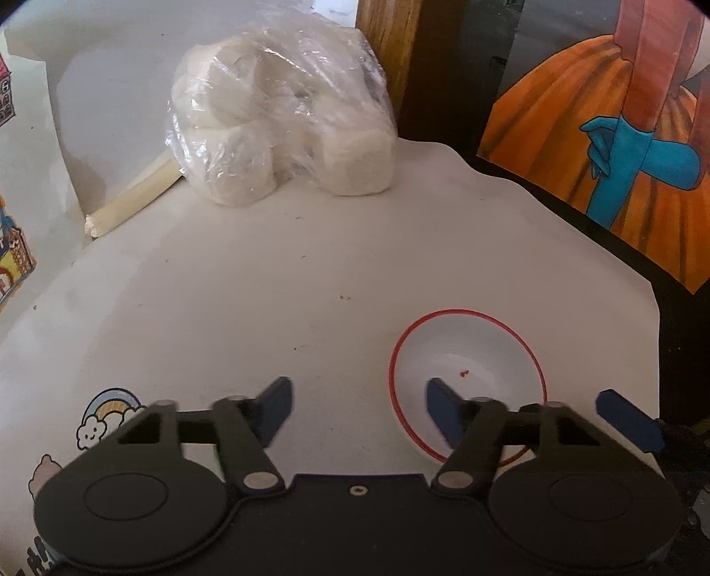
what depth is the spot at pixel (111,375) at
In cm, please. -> 16.1 cm
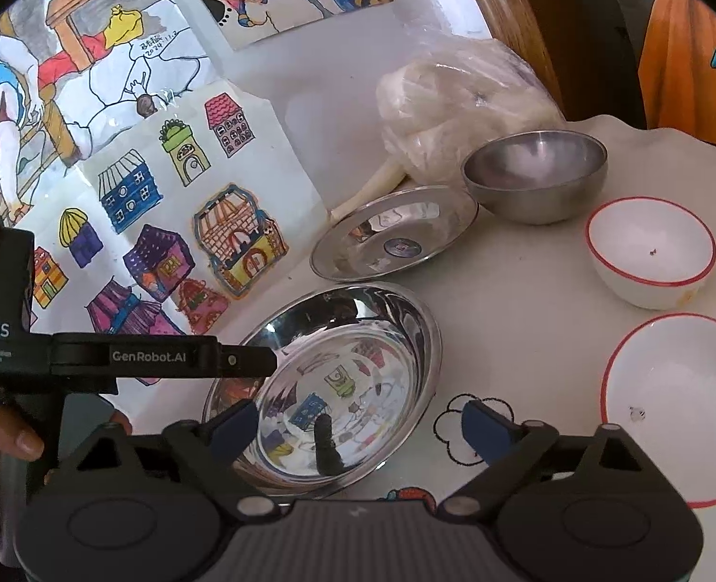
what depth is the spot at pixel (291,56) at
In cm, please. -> 31.3 cm
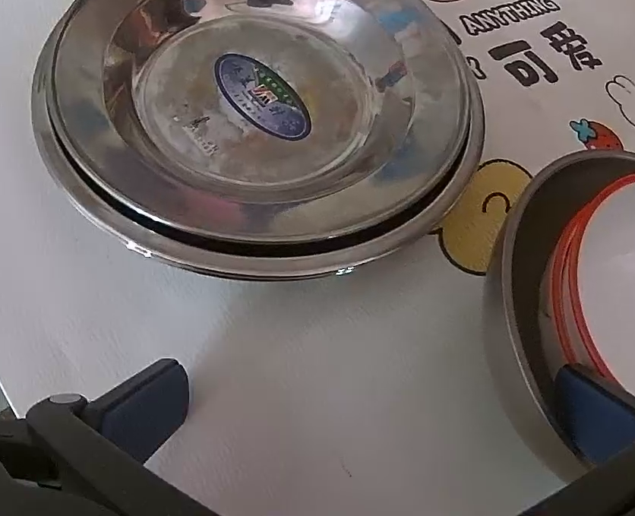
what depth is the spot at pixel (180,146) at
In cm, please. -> 19.6 cm
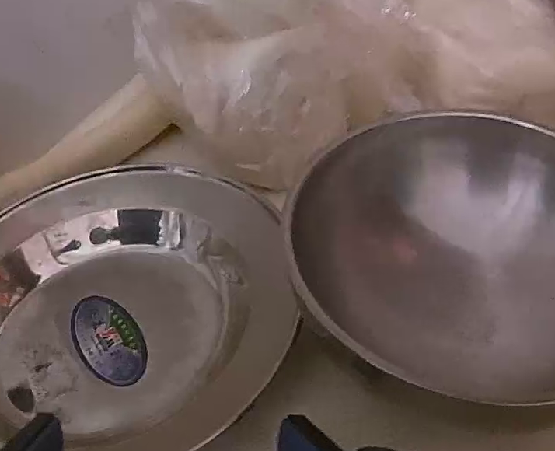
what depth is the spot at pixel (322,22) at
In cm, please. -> 22.3 cm
